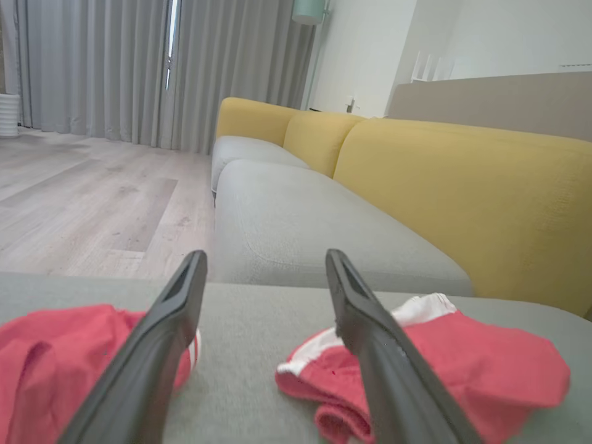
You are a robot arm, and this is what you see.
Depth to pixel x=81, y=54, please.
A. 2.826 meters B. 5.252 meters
A
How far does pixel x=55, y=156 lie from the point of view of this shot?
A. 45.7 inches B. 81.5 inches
B
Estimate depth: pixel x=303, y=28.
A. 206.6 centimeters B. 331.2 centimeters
B
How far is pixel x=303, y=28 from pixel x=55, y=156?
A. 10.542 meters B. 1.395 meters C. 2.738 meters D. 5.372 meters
C
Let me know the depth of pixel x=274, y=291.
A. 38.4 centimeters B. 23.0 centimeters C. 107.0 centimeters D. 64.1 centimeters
A
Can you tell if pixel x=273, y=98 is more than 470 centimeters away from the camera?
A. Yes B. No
B
